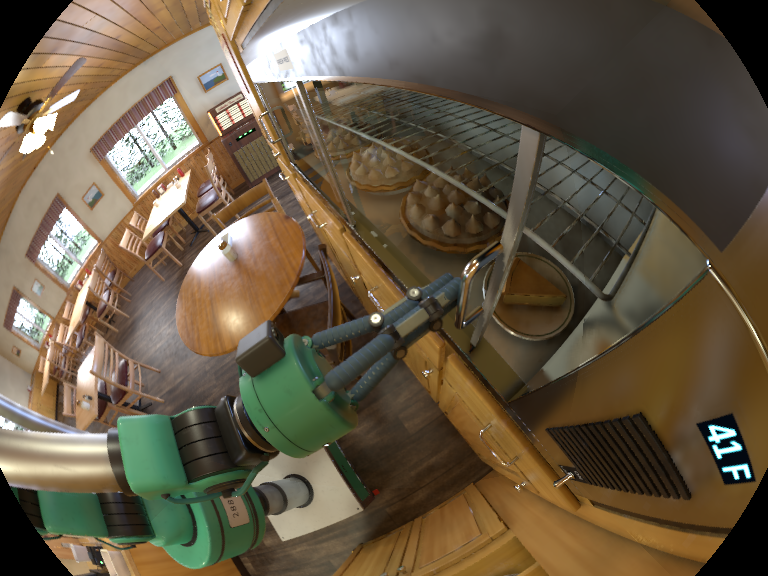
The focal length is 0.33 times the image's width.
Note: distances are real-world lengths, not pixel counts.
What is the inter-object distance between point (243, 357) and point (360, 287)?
3.189 ft

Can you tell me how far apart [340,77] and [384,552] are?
4.704 ft

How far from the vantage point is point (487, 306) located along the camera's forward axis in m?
0.261

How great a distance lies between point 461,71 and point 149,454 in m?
0.344

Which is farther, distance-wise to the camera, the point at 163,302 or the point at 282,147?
the point at 163,302

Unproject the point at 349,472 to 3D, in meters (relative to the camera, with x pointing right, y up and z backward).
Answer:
(-0.185, -0.991, -1.116)

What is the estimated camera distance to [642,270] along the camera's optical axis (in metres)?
0.142

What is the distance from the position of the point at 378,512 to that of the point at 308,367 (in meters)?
1.544

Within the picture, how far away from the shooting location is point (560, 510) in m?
0.345

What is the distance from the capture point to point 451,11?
0.204 ft

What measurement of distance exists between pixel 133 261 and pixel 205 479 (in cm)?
508.5

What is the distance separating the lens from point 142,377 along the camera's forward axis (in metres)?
1.874

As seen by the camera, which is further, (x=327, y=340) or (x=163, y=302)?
(x=163, y=302)

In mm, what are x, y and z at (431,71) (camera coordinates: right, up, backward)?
(26, 118, -102)

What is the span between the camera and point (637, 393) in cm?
8.9

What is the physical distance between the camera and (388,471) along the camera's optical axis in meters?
1.224

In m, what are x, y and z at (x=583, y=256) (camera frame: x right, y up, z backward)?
(0.405, 0.064, -0.406)

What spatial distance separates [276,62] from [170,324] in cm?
306.1

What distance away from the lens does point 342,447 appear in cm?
134.4

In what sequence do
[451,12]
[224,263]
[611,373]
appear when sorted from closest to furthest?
[451,12] < [611,373] < [224,263]

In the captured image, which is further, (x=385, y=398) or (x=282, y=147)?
(x=385, y=398)

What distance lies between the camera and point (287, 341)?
0.626 feet

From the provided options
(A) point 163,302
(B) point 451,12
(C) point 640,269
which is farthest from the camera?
(A) point 163,302
